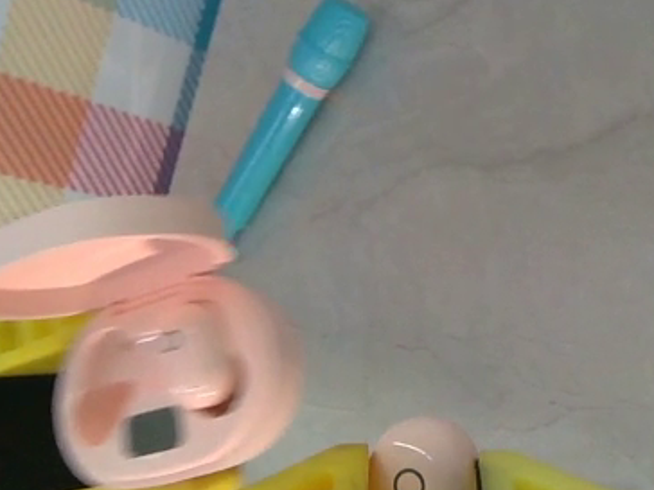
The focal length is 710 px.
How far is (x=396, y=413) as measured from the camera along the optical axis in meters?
0.447

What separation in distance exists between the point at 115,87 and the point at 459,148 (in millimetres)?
409

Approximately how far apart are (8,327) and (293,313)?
358 mm

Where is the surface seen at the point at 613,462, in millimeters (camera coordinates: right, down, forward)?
(141, 107, 336)

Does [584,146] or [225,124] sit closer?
[584,146]

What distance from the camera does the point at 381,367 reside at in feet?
1.517

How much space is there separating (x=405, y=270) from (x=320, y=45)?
0.572 ft

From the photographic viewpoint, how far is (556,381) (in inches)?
14.42

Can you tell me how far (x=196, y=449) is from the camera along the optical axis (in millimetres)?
144

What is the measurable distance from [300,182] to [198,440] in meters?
0.423

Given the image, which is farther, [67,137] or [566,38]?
[67,137]

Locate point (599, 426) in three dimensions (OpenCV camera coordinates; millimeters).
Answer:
(137, 92, 344)

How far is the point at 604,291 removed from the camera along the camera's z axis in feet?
1.159

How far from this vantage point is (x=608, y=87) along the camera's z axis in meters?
0.370

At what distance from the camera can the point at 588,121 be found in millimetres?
376

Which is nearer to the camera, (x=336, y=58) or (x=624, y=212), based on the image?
(x=624, y=212)

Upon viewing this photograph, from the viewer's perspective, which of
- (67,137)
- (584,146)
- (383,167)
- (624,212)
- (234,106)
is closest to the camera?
(624,212)

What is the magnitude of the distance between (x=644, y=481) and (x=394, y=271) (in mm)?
203

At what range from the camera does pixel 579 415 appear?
0.353 m

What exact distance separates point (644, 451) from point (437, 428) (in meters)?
0.286

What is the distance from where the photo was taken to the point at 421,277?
44.9cm

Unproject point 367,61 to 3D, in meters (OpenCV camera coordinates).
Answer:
(0.031, -0.137, 0.523)

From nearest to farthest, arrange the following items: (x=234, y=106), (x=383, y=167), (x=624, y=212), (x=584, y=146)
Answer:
(x=624, y=212) → (x=584, y=146) → (x=383, y=167) → (x=234, y=106)
